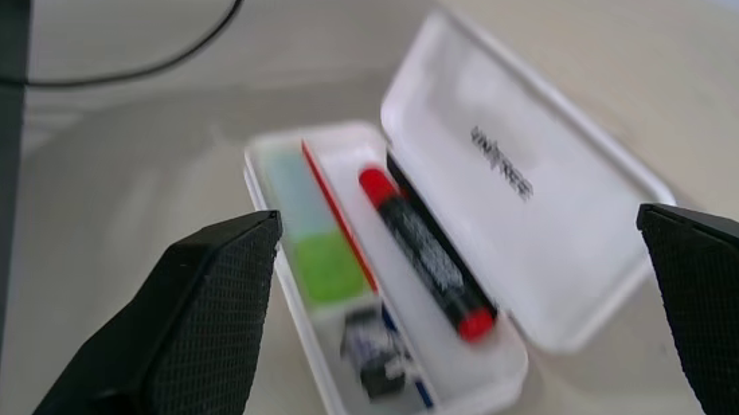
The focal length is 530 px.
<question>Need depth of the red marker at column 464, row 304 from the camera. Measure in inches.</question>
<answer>roughly 9 inches</answer>
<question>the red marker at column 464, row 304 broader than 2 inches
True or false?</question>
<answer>false</answer>
